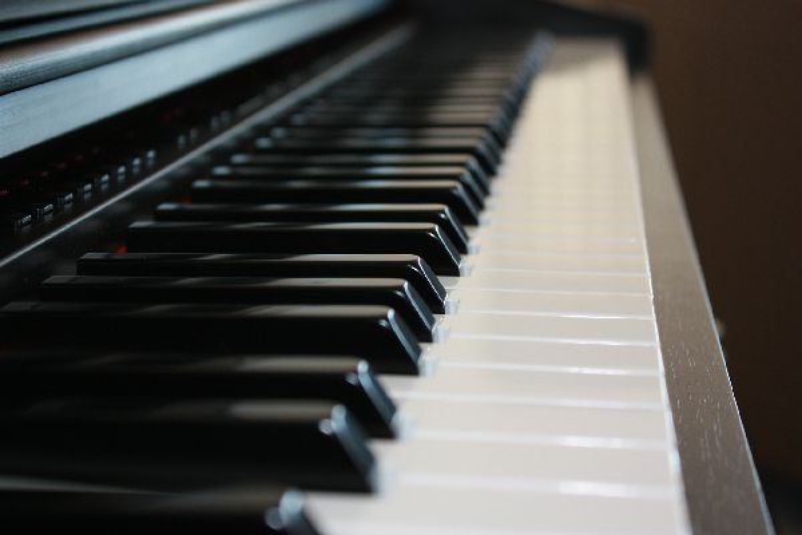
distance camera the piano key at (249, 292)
37.2 centimeters.

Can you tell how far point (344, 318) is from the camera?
34.7 centimeters.

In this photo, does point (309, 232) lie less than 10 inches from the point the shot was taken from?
No.

